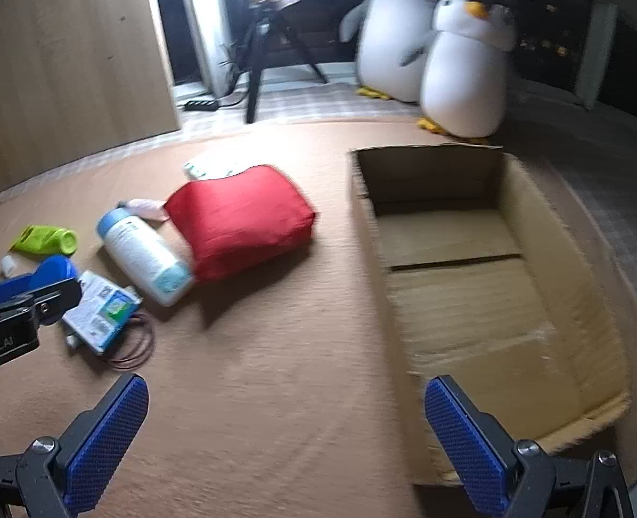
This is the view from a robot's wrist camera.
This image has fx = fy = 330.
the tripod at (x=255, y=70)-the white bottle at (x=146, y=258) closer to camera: white bottle
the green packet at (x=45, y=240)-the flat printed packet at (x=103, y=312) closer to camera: flat printed packet
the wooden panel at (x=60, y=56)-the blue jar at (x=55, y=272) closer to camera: blue jar
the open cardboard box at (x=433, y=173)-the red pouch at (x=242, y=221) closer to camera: red pouch
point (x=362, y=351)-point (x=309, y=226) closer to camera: point (x=362, y=351)
